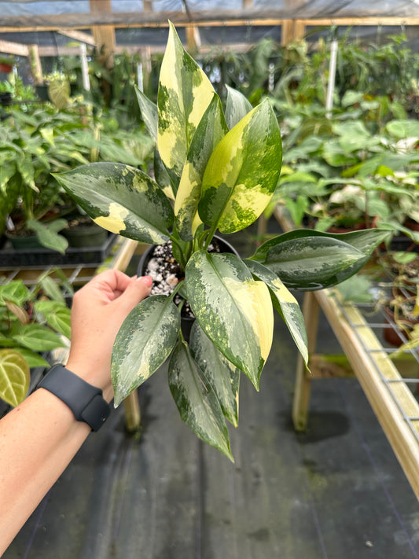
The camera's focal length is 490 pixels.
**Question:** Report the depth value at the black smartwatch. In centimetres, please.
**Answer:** 43.8

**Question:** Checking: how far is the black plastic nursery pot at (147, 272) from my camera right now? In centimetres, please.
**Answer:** 54.2

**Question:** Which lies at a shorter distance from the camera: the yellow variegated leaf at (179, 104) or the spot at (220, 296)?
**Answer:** spot at (220, 296)

